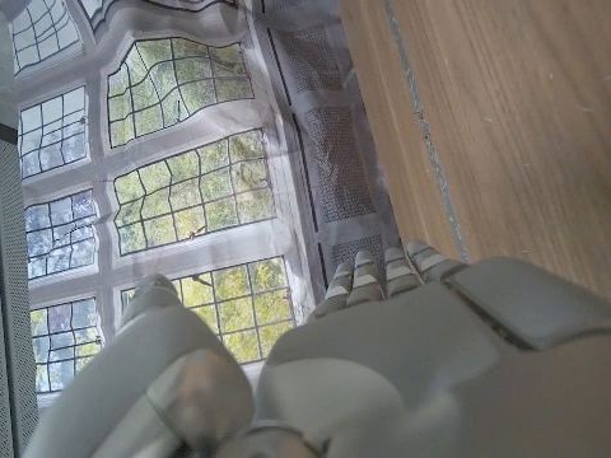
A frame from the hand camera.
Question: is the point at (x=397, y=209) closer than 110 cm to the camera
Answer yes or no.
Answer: Yes.

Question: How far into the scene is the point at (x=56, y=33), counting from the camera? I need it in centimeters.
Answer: Approx. 72.7 cm.

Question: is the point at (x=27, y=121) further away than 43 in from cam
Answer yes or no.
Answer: No.

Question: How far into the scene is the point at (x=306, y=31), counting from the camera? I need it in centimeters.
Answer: Approx. 62.9 cm.

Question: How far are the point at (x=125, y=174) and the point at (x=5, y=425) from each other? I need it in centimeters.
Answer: Approx. 117.5 cm.

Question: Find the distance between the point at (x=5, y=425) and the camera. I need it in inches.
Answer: Approx. 42.3 in.

